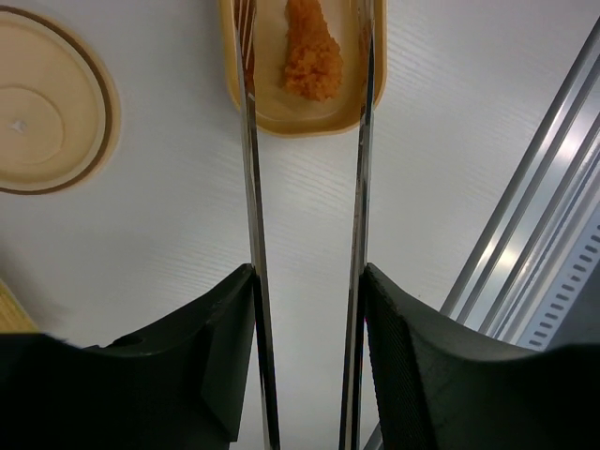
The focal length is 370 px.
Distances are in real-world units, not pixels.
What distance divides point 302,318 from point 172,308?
0.108 metres

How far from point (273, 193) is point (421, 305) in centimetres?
19.7

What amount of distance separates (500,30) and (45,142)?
337 mm

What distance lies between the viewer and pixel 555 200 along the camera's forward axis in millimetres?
334

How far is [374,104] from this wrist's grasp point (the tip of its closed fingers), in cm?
14.2

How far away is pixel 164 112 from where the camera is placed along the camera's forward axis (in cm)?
25.1

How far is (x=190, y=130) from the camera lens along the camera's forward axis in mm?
258

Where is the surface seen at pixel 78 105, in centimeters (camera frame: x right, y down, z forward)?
(-14.5, -7.7, 23.1)

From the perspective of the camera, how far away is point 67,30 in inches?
8.90

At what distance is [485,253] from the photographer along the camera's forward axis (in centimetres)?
33.7

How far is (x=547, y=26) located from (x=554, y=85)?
0.047m

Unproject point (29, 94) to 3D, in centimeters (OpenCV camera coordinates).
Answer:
(-17.0, -8.1, 22.4)

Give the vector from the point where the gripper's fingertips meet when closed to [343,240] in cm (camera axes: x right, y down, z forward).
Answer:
(3.1, -0.7, 15.6)

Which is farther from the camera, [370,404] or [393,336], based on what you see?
[370,404]

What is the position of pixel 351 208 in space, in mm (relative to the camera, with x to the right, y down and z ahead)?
(38, -14, 298)

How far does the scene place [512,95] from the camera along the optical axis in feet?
0.979

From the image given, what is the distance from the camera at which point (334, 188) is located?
29.1cm

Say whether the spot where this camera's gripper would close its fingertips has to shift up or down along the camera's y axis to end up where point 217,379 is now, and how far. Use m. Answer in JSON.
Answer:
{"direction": "down", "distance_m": 0.019}

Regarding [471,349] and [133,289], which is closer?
[471,349]

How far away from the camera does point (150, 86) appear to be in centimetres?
24.5

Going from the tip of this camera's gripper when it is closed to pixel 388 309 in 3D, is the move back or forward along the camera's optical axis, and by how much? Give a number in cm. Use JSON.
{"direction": "back", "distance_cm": 5.3}

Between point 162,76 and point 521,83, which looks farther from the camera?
point 521,83

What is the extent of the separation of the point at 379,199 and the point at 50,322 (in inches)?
10.79

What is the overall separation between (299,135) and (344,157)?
0.063 meters

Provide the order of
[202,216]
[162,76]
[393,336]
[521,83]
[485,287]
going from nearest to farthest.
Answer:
[393,336], [162,76], [202,216], [521,83], [485,287]

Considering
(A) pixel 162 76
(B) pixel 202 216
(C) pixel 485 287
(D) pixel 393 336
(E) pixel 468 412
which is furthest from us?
(C) pixel 485 287

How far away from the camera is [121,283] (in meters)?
0.279
